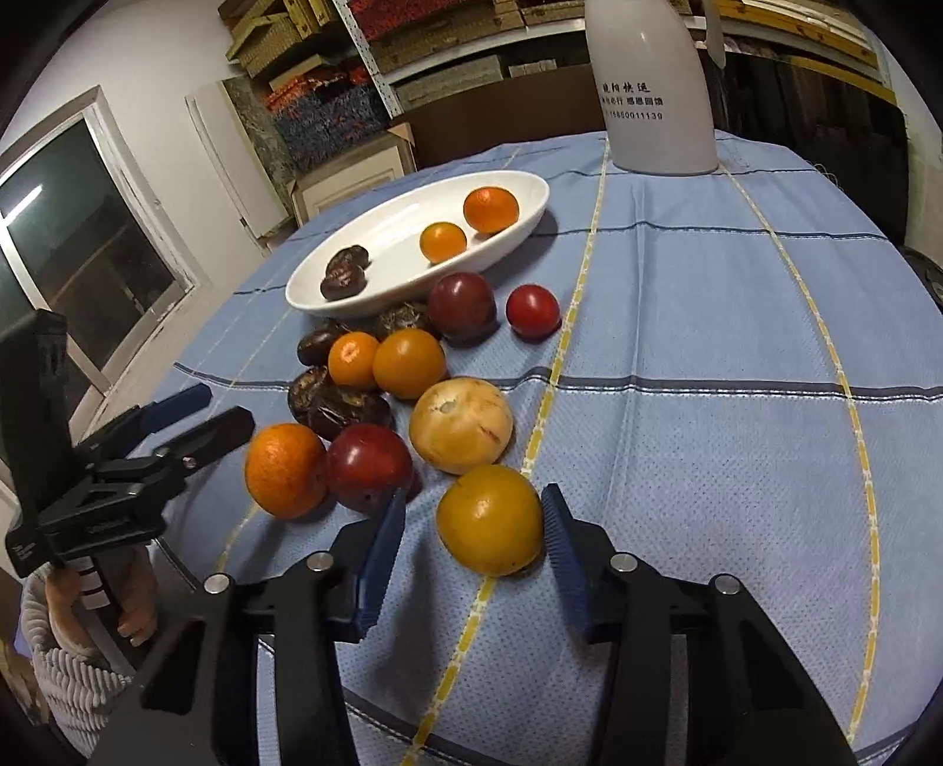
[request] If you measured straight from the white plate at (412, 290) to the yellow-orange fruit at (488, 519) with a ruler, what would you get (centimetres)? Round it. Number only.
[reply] 16
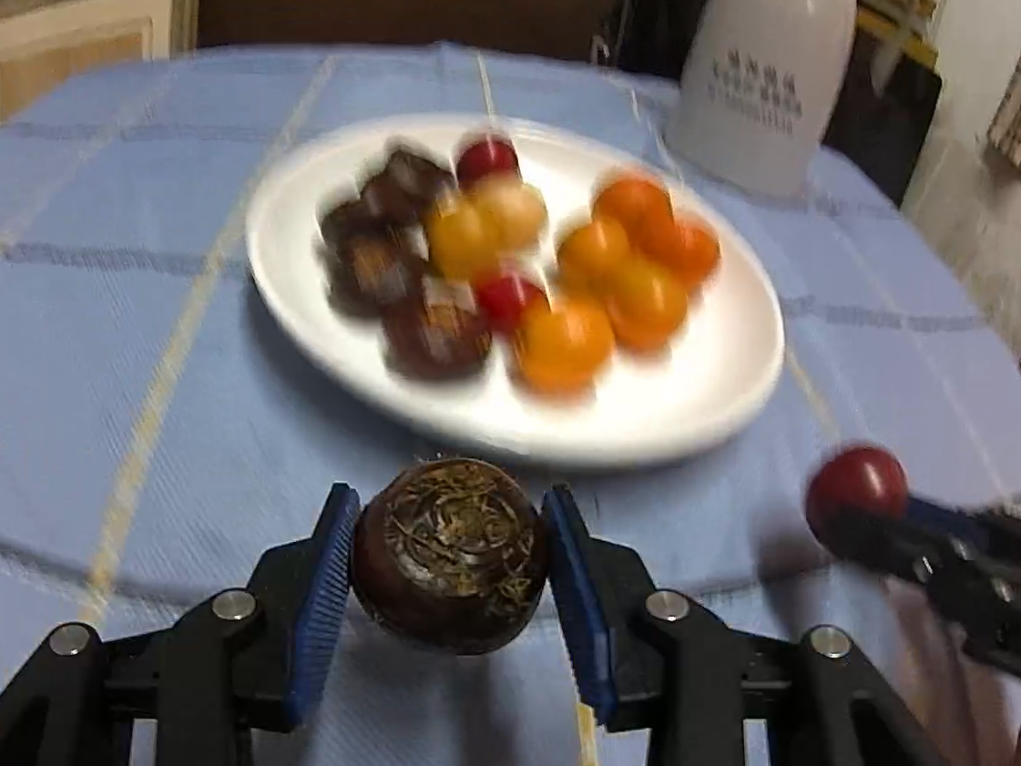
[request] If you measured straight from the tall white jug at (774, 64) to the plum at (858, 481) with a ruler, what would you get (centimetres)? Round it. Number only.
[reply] 36
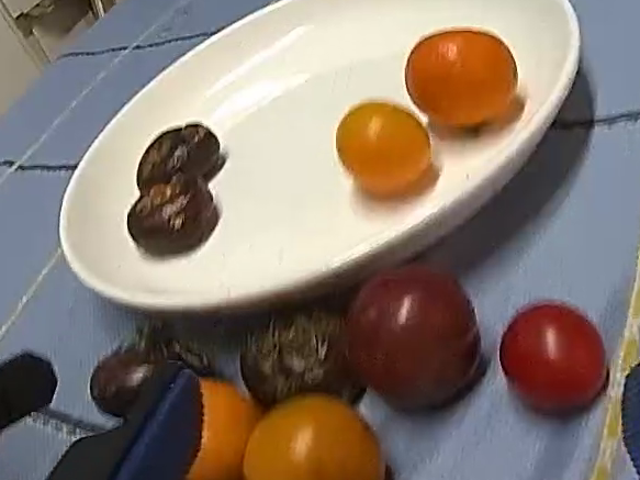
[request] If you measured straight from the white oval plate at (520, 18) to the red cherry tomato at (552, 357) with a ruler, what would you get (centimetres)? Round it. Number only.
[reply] 19
